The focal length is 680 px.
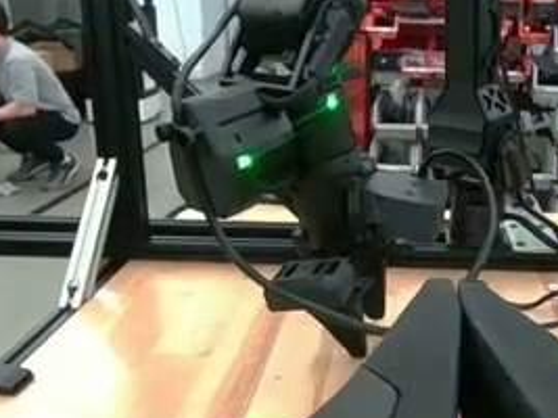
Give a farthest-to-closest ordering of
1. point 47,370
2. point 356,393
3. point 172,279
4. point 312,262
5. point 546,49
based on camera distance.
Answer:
point 546,49 > point 172,279 > point 47,370 > point 312,262 > point 356,393

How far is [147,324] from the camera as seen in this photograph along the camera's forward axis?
58.5 centimetres

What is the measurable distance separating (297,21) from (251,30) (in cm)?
3.7

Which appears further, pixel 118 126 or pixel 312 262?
pixel 118 126

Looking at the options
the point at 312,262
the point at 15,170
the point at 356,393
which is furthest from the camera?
the point at 15,170

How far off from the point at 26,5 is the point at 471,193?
4.67 meters

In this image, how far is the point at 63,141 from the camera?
12.469 feet

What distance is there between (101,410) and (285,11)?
28.7 centimetres

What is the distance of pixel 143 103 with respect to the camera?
68.0 centimetres

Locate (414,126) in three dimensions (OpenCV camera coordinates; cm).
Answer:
(46.3, -28.0, 224.9)

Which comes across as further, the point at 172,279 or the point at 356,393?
the point at 172,279

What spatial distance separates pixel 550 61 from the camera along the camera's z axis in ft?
6.59

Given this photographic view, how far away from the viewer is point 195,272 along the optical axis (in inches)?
26.63

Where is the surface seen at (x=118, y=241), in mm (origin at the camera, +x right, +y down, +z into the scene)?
(-155, 31, 704)

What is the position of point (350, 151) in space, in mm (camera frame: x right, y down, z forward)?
(50, -40, 467)

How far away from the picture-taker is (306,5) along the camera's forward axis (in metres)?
0.42

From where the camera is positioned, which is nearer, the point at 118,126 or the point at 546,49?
the point at 118,126

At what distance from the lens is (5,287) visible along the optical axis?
266.0 cm

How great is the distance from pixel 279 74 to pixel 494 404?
0.37 metres

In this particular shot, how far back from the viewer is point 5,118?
369.9cm

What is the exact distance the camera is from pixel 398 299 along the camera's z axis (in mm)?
597

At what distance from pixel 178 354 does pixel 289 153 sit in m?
0.19

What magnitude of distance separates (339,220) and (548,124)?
183.0 cm
